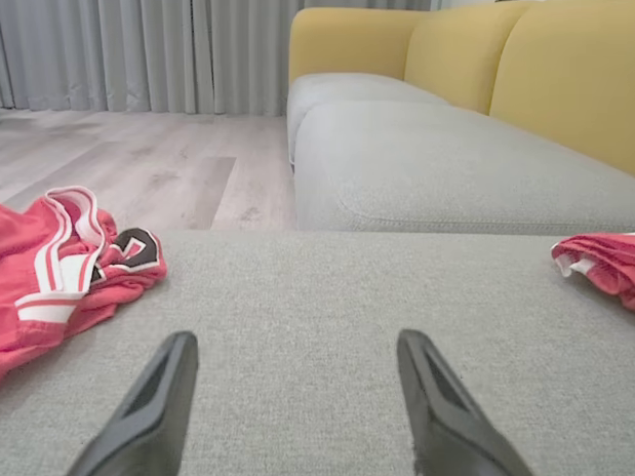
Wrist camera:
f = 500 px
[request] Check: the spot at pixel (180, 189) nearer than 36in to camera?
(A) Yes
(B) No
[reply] B
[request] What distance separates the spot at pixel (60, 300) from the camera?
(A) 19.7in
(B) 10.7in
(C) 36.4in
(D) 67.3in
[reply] B
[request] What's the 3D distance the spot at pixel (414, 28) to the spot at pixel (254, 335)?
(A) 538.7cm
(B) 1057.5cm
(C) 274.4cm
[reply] C
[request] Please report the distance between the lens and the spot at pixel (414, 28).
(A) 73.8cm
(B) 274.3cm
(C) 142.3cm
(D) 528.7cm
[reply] B
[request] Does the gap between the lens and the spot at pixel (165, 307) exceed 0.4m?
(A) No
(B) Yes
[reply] A
